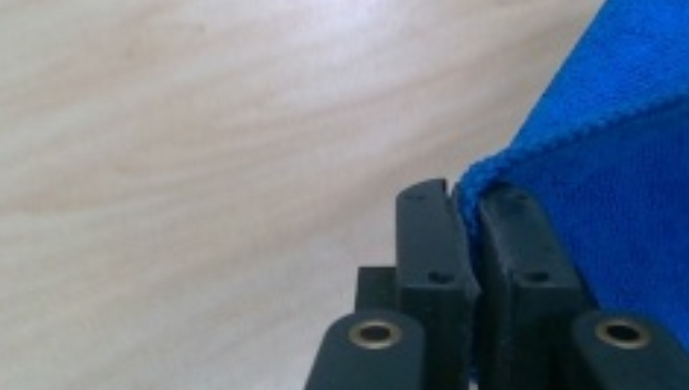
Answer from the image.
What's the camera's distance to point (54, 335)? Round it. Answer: Around 18 cm.
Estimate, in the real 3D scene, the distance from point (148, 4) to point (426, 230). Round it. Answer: Around 22 cm.
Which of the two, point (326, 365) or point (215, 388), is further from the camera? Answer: Point (215, 388).
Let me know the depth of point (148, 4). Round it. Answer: Around 27 cm.
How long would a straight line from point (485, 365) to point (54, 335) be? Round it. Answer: Around 14 cm.
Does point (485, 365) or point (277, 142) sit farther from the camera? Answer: Point (277, 142).
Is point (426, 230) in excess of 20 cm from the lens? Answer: No.
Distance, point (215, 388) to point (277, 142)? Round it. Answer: Around 9 cm.
